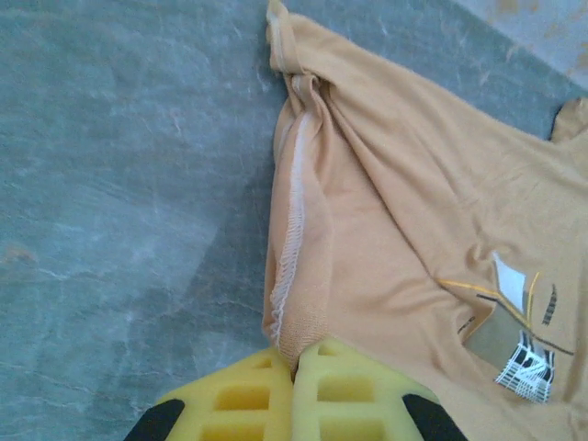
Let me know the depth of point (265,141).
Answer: 302 millimetres.
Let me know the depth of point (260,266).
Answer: 279 millimetres.
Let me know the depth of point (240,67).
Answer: 309 millimetres.
